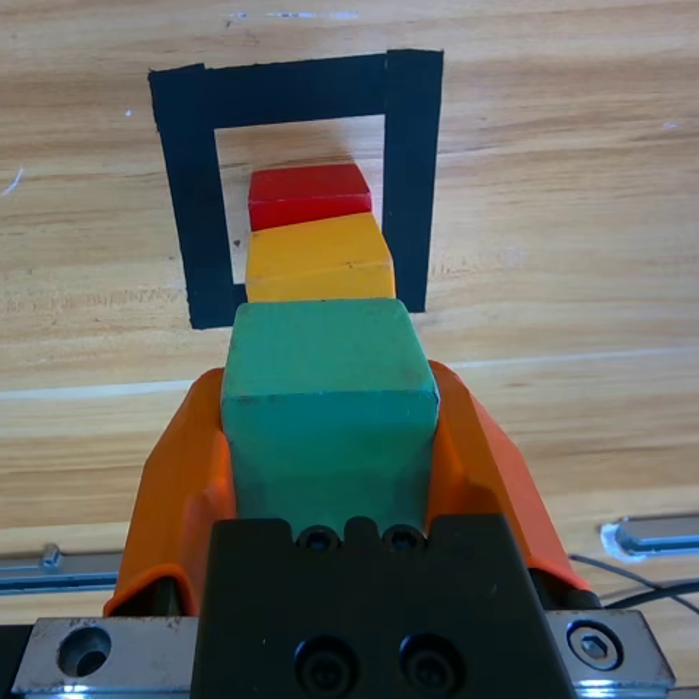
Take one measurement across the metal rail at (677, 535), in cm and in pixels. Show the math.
Actual size: about 2.1 cm
Edges: (675, 515), (679, 554)
Size in the image = sqrt((679 - 675)^2 + (554 - 515)^2) = 39 px
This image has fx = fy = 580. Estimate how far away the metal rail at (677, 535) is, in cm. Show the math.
Depth = focal length * actual size / size in the image = 580 * 2.1 / 39 = 31.2 cm
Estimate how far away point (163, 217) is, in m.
0.226
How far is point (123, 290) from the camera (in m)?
0.242
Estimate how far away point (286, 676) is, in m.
0.061
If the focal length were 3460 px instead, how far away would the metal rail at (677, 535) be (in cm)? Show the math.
Depth = focal length * actual size / size in the image = 3460 * 2.1 / 39 = 186.3 cm
